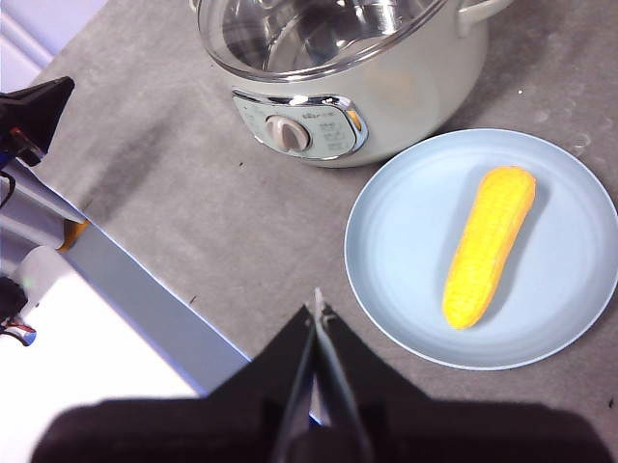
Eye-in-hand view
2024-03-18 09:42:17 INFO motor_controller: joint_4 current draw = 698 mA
Query: What's the z-distance of the steamer at (406, 87) from the camera, in meters? Digits only.
Result: 0.331
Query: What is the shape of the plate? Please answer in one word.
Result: Round
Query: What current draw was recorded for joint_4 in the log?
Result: The recorded current draw for joint_4 was 698 mA.
Query: Could you estimate how far the plate at (396, 232) is from the camera, in meters? Digits only.
Result: 0.380
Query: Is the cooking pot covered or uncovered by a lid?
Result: The cooking pot is covered by a transparent lid.
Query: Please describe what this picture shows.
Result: The picture shows a grey surface holding a light-coloured electric cooking pot and a blue plate with a yellow corn cob on it, with a dark gripper at the bottom edge.
Query: From where this photo was taken, how far away is point (417, 245), in meters? Digits only.
Result: 0.368
